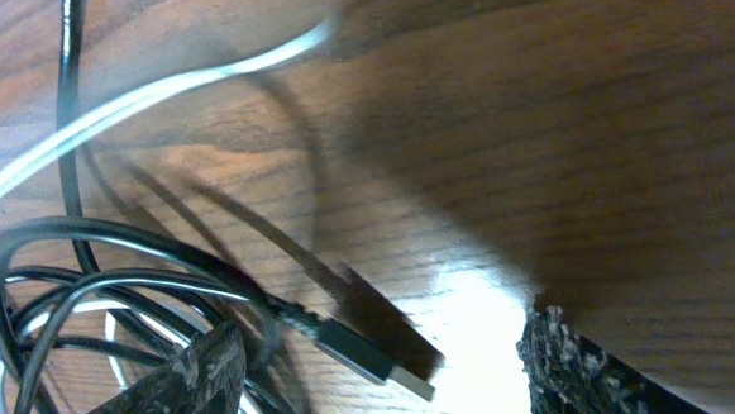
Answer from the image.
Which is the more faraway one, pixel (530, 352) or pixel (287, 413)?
pixel (287, 413)

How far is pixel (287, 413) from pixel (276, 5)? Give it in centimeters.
12.2

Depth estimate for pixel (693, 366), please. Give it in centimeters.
8.0

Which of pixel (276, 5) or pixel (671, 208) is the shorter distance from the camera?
pixel (671, 208)

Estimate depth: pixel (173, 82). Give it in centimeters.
11.9

